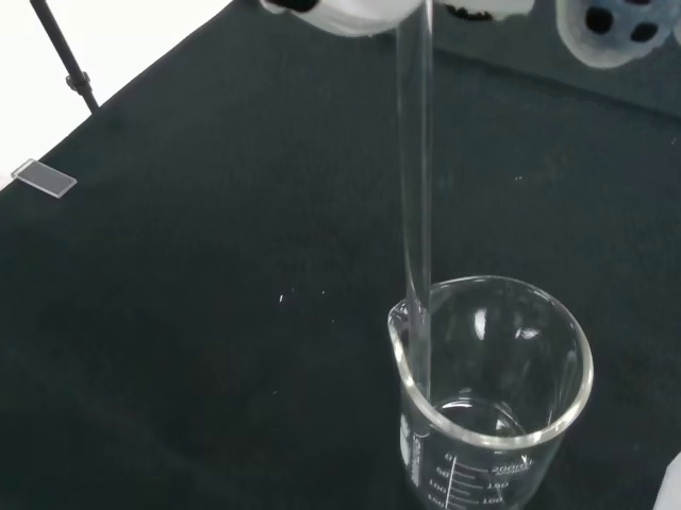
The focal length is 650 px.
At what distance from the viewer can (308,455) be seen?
1.016 feet

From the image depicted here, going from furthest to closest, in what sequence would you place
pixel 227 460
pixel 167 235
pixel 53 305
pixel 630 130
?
pixel 630 130 → pixel 167 235 → pixel 53 305 → pixel 227 460

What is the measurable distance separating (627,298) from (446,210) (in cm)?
11.3

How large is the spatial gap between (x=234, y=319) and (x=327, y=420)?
0.265ft

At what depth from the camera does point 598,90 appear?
0.46 metres

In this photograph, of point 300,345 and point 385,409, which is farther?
point 300,345

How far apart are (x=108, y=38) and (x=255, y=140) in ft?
2.52

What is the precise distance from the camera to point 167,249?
397 mm

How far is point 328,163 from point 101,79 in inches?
32.72

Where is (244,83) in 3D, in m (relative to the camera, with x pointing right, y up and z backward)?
(-0.075, 0.131, -0.495)

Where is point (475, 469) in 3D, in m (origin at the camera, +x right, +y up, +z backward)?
(0.047, -0.076, -0.233)

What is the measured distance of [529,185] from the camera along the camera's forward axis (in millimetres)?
409

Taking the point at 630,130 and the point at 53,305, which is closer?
the point at 53,305

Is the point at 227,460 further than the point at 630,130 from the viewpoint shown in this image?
No

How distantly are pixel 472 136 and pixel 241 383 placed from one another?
228mm

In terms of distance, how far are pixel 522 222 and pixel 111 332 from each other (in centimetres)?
24.6

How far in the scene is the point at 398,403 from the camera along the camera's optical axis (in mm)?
323

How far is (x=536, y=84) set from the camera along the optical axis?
469 millimetres

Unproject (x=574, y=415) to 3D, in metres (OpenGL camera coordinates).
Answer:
(0.075, -0.052, -0.213)

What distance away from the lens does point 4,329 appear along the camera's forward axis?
0.37 meters

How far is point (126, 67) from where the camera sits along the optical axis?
112.2cm

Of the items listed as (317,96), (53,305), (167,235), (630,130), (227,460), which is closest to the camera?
(227,460)

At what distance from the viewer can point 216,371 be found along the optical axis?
1.120ft
